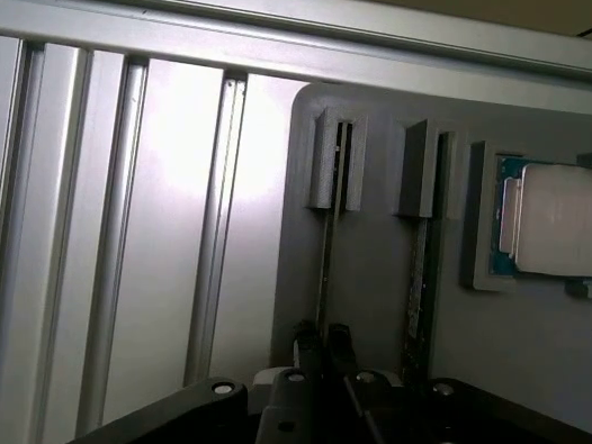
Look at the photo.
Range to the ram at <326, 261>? I'd estimate 17.2 cm.
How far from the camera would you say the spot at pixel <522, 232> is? Estimated at 16.9 cm.
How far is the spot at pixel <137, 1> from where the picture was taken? Roughly 17.0 cm.
